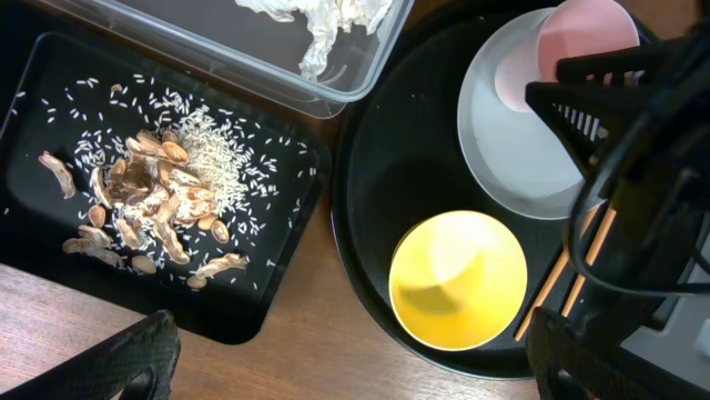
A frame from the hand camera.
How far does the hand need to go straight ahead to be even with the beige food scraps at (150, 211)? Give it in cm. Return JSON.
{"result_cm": 19.7}
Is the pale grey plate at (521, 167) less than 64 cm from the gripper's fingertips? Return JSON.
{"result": true}
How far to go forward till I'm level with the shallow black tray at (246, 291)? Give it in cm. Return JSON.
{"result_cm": 18.6}
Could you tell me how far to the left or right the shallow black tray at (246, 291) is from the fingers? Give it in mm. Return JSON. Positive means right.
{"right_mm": -99}
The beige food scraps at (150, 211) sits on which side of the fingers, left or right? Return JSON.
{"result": "left"}
